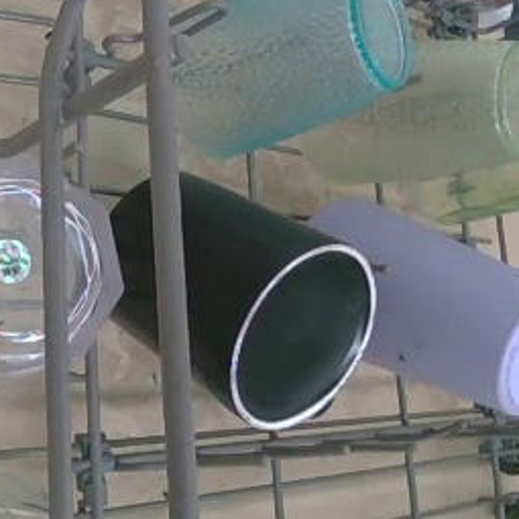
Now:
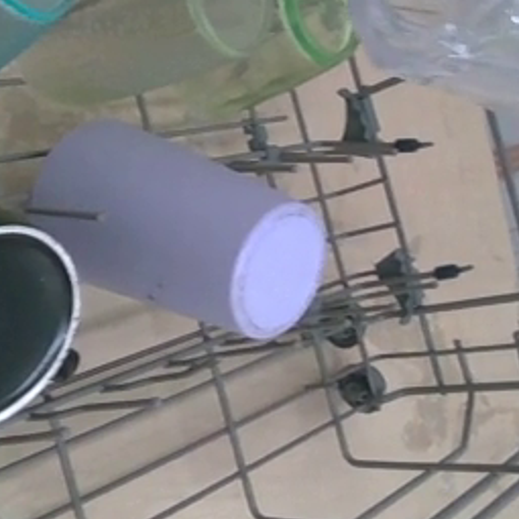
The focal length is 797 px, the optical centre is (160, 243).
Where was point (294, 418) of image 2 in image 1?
out of view
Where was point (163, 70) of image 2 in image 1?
[445, 159]
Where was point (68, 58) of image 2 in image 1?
[355, 134]
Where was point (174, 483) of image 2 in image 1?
out of view
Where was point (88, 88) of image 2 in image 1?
[360, 166]
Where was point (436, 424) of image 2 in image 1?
out of view
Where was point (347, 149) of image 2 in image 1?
out of view
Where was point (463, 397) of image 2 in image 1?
out of view
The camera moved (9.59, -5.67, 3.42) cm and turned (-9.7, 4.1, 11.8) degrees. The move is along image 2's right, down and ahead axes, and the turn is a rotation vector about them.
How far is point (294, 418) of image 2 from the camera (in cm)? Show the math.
Same point in image 1: out of view, so can't triangulate
Estimated depth ≈ 53.3 cm
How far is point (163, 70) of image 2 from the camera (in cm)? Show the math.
Same point in image 1: (445, 159)
Lens distortion: small
With the camera's turn undone = (445, 159) rotated by (9.7, -4.1, -11.8) degrees = (355, -29)
Disparity in x = 355 - 163 = 192 px
Pixels from centre = 355 - 160 = 195 px
Depth = (focal length · move right - pixels from centre · move ahead) / disparity = (797 · 9.59 - 195 · 3.42) / 192 = (7643.23 - 666.9) / 192 = 6976.33 / 192 = 36.3 cm
